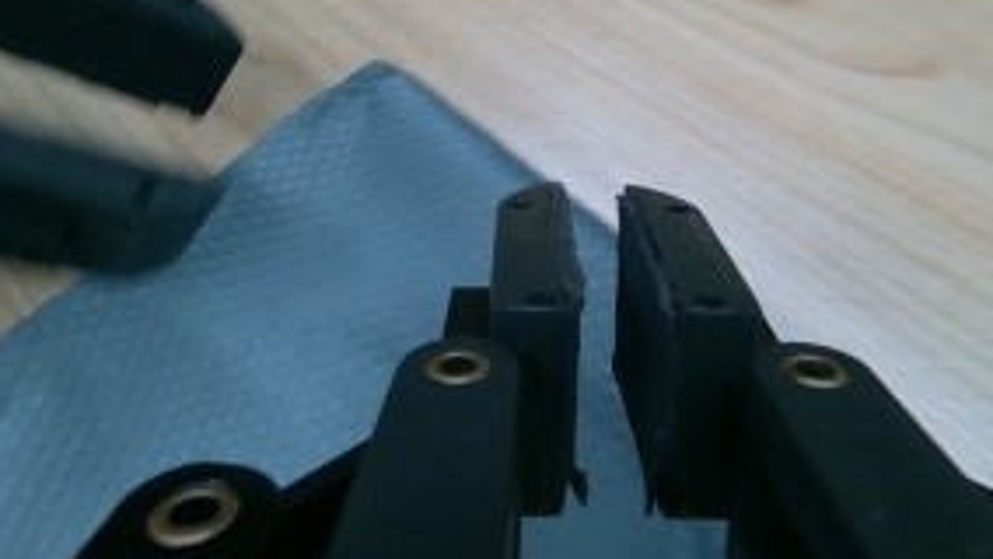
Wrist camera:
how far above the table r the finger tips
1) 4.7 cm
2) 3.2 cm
2)
